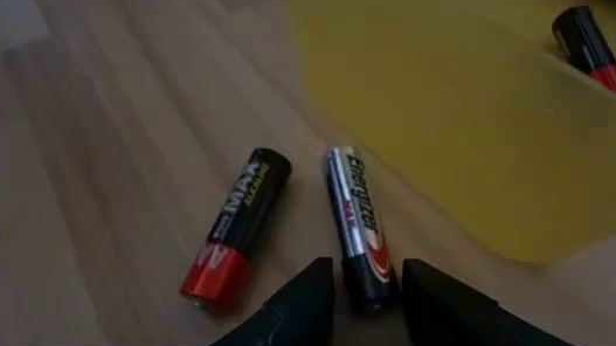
forward end effector travel left to the dark AA battery near (x=582, y=43) ... 0.061 m
jaw alignment to the dark AA battery near (x=582, y=43) ... right 0.085 m and up 0.064 m
